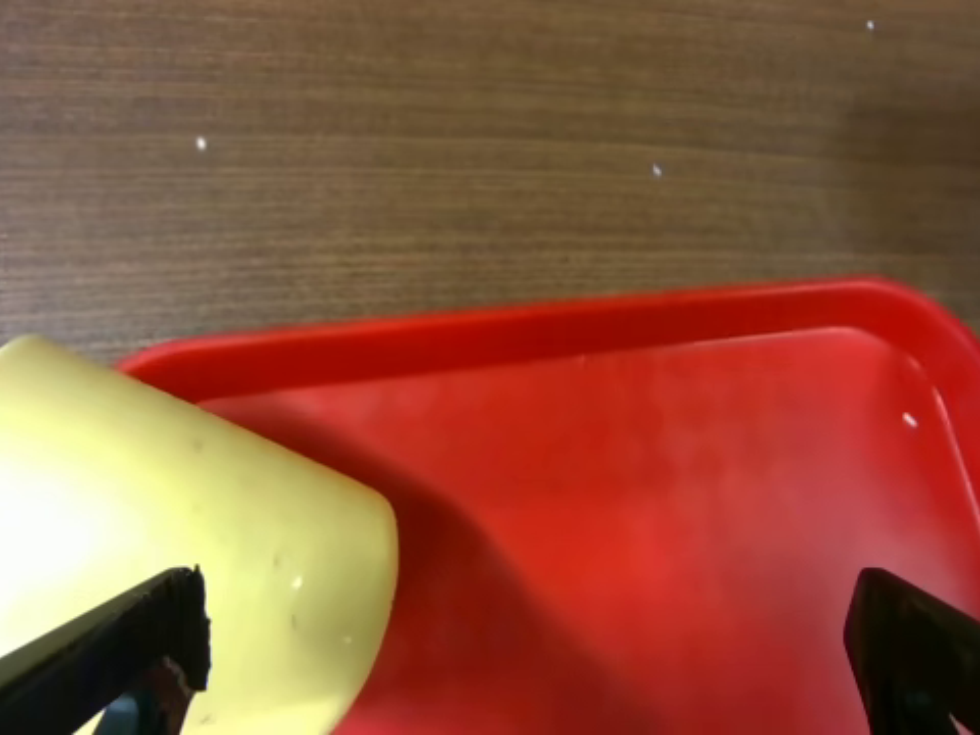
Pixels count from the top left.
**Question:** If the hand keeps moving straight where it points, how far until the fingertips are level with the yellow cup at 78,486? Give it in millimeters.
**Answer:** 16 millimeters

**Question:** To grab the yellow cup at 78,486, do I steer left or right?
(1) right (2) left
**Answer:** 2

